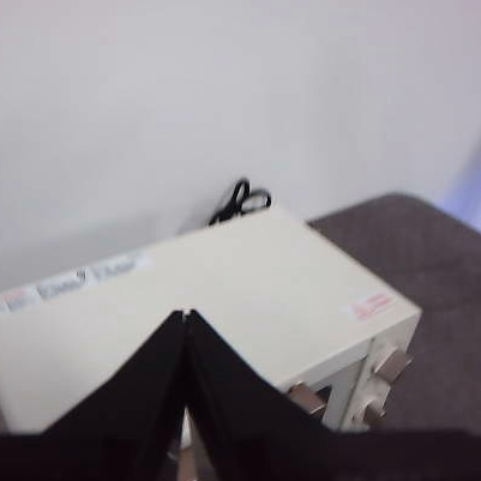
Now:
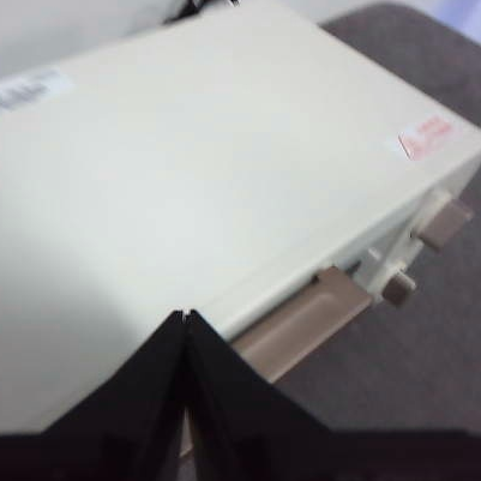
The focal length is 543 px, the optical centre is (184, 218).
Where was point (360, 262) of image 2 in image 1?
[330, 387]
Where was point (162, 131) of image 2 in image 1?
[204, 293]
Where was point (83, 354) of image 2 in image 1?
hidden
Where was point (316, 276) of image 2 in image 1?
[291, 388]
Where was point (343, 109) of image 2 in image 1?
[320, 285]
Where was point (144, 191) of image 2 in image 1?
hidden
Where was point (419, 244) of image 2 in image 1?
[383, 381]
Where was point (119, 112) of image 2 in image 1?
[179, 280]
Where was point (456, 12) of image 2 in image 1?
[469, 199]
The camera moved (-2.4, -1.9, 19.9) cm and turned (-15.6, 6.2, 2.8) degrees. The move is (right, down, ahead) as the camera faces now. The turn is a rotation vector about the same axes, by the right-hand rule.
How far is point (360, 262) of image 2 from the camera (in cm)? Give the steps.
In image 1: (330, 387)
Lens distortion: small
Without the rotation = (330, 387) rotated by (15.6, -6.2, -2.8) degrees = (267, 227)
Disparity in x = 267 - 360 = -93 px
Pixels from centre = 267 - 184 = 83 px
Depth = (focal length × move right - pixels from centre × move ahead) / disparity = (543 × (-2.4) - 83 × 19.9) / (-93) = (-1303.2 - 1651.7) / (-93) = -2954.9 / (-93) = 31.8 cm
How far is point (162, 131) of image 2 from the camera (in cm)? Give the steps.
In image 1: (204, 293)
Lens distortion: small
Without the rotation = (204, 293) rotated by (15.6, -6.2, -2.8) degrees = (145, 145)
Disparity in x = 145 - 162 = -17 px
Pixels from centre = 145 - 184 = -39 px
Depth = (focal length × move right - pixels from centre × move ahead) / disparity = (543 × (-2.4) - (-39) × 19.9) / (-17) = (-1303.2 - (-776.1)) / (-17) = -527.1 / (-17) = 31.0 cm
